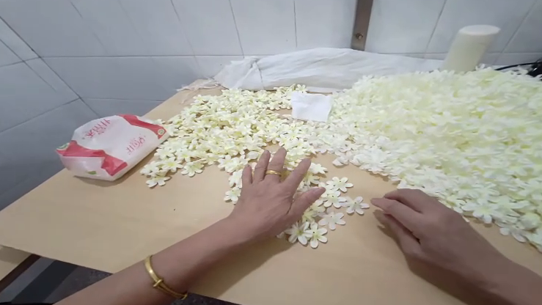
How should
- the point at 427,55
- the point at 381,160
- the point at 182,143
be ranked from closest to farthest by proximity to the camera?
1. the point at 381,160
2. the point at 182,143
3. the point at 427,55

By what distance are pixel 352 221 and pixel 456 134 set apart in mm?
213

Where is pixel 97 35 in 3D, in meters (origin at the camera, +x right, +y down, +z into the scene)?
(-0.509, -0.458, 0.713)

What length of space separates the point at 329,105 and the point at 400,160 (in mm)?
189

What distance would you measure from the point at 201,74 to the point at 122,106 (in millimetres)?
488

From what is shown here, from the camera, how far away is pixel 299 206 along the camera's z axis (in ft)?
0.86

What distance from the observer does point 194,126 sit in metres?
0.46

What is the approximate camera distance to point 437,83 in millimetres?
340

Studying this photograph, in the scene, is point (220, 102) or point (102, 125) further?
point (220, 102)

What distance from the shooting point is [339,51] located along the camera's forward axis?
50.8 centimetres

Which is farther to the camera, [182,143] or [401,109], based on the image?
[182,143]

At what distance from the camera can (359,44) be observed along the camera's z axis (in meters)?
0.51

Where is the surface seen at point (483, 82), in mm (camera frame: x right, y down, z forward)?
(357, -156, 355)

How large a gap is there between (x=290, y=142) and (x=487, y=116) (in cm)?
28.5

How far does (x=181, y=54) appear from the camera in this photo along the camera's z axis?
0.69m

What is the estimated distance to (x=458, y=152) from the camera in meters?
0.29

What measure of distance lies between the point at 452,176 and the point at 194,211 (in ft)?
1.15

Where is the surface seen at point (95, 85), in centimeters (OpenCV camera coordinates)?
(-65.5, -33.2, 91.2)

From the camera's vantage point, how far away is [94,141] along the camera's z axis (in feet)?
1.25

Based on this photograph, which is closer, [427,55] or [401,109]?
[401,109]

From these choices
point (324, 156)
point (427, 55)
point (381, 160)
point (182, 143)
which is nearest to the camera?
point (381, 160)

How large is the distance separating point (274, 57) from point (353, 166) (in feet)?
1.39

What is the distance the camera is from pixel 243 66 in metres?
0.58
